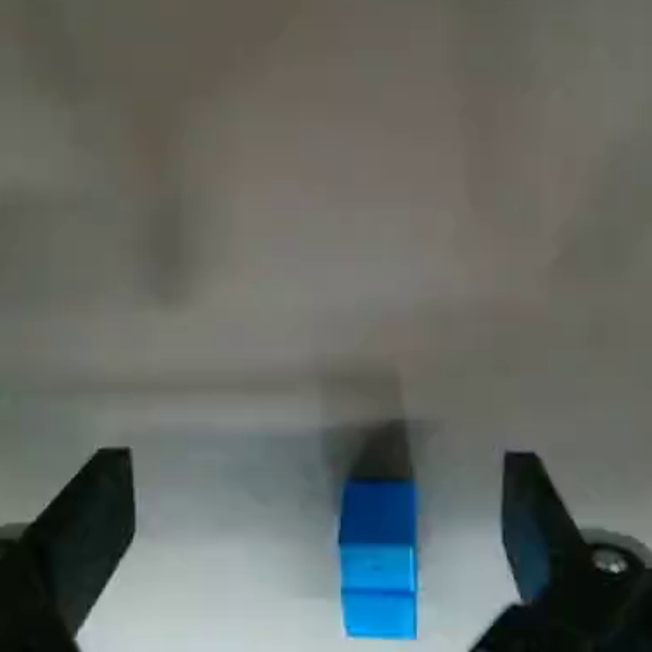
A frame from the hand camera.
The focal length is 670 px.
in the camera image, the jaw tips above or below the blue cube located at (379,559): Above.
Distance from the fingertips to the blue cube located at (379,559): 3 centimeters.
